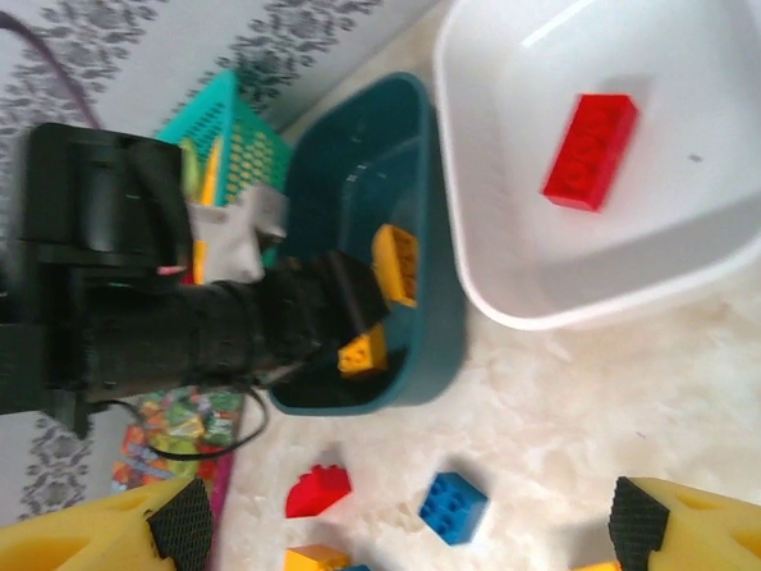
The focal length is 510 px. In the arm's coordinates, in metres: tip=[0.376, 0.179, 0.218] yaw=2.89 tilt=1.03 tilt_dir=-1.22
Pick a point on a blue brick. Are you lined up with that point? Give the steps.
Blue brick: pixel (454, 503)
Going straight down, the gripper lands at: (707, 492)
Offset right in the picture ≈ -0.134 m
Offset up in the picture ≈ -0.006 m
Picture right, in the arm's axes = (cos(yaw), sin(yaw)) = (cos(2.89), sin(2.89)) = (-0.969, 0.249)
Picture up, in the arm's axes = (-sin(yaw), cos(yaw)) = (-0.249, -0.969)
Move = offset right · picture right + offset up · picture up = -0.134 · (-0.969, 0.249) + (-0.006) · (-0.249, -0.969) = (0.131, -0.028) m
Goal = tip + move = (0.376, 0.179) + (0.131, -0.028) = (0.507, 0.151) m
Distance to move = √(0.131² + (-0.028)²) = 0.134 m
Lined up (within 0.02 m)? 0.134 ≥ 0.02, so no
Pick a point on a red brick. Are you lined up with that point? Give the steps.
Red brick: pixel (590, 150)
Going straight down, the gripper lands at: (707, 492)
Offset right in the picture ≈ -0.020 m
Offset up in the picture ≈ 0.186 m
Picture right, in the arm's axes = (cos(yaw), sin(yaw)) = (cos(2.89), sin(2.89)) = (-0.969, 0.249)
Picture up, in the arm's axes = (-sin(yaw), cos(yaw)) = (-0.249, -0.969)
Move = offset right · picture right + offset up · picture up = -0.020 · (-0.969, 0.249) + 0.186 · (-0.249, -0.969) = (-0.027, -0.185) m
Goal = tip + move = (0.376, 0.179) + (-0.027, -0.185) = (0.349, -0.006) m
Distance to move = √((-0.027)² + (-0.185)²) = 0.187 m
Lined up (within 0.02 m)? 0.187 ≥ 0.02, so no
